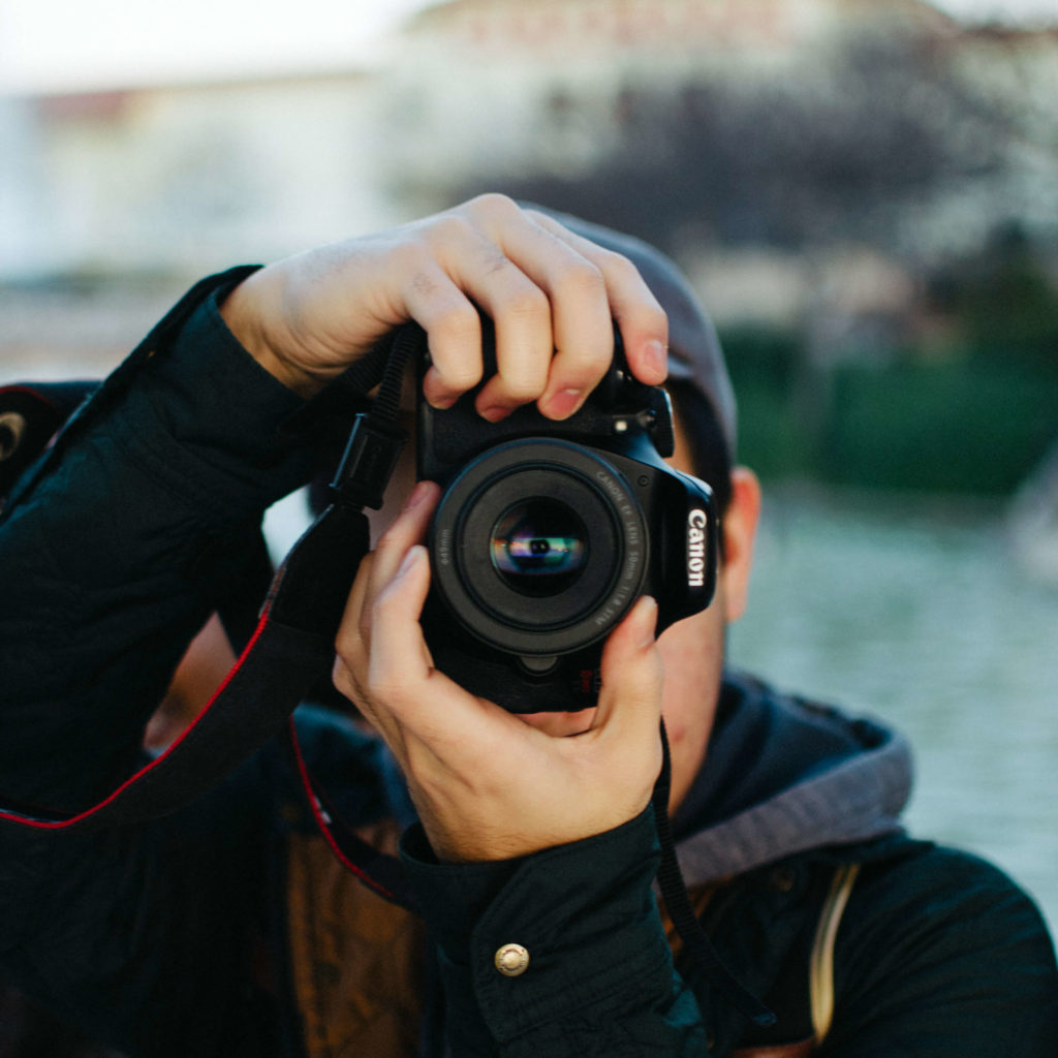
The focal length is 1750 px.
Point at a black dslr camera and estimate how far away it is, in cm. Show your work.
Position in the image: (558, 538)
Edge pixels: (478, 694), (636, 383)
Size in the image = sqrt((636 - 478)**2 + (694 - 383)**2) = 349 px
Real size ~ 11.0 cm
Distance from the camera = focal length * real size / size in the image = 1750 * 11.0 / 349 = 55.2 cm
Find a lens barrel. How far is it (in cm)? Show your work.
Position in the image: (539, 546)
Edge pixels: (470, 632), (608, 461)
Size in the image = sqrt((608 - 470)**2 + (632 - 461)**2) = 220 px
Real size ~ 6.8 cm
Distance from the camera = focal length * real size / size in the image = 1750 * 6.8 / 220 = 54.1 cm
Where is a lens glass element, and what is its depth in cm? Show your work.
Position in the image: (538, 547)
Edge pixels: (537, 598), (539, 496)
Size in the image = sqrt((539 - 537)**2 + (598 - 496)**2) = 102 px
Real size ~ 3.2 cm
Distance from the camera = focal length * real size / size in the image = 1750 * 3.2 / 102 = 54.9 cm
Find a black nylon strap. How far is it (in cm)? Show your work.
Position in the image: (687, 909)
Edge pixels: (661, 722), (754, 1023)
Size in the image = sqrt((754 - 661)**2 + (1023 - 722)**2) = 315 px
Real size ~ 10.4 cm
Distance from the camera = focal length * real size / size in the image = 1750 * 10.4 / 315 = 57.8 cm
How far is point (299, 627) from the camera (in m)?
0.585
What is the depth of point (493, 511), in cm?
54.4
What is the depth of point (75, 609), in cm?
61.0
